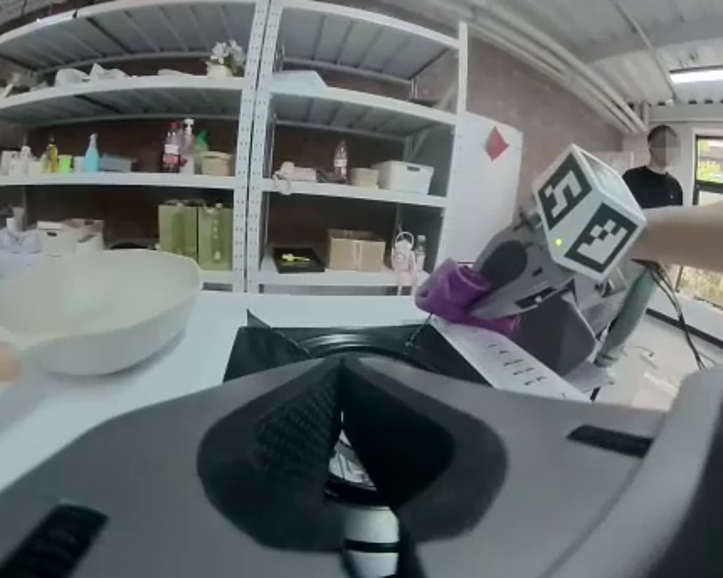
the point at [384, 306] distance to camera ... 0.55 m
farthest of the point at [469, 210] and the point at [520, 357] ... the point at [469, 210]
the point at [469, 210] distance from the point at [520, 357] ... 1.28 m
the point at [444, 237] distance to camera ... 1.31 m
